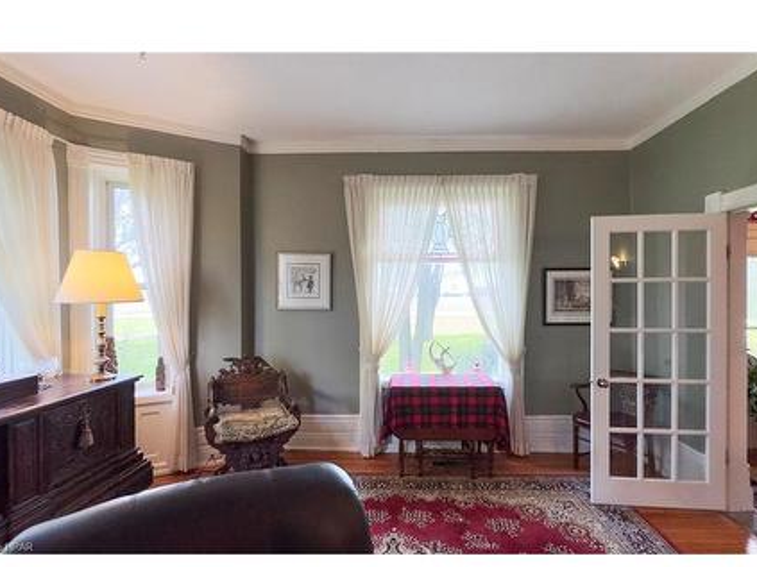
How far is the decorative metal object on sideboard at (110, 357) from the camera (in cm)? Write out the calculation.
Endpoints: (111, 335), (111, 373)
True size ≈ 25.2 cm
Apparent size = 373 − 335 = 38 px
Focal length ≈ 370 px
Distance = focal length × true size ÷ apparent size = 370 × 25.2 ÷ 38 = 245.4 cm
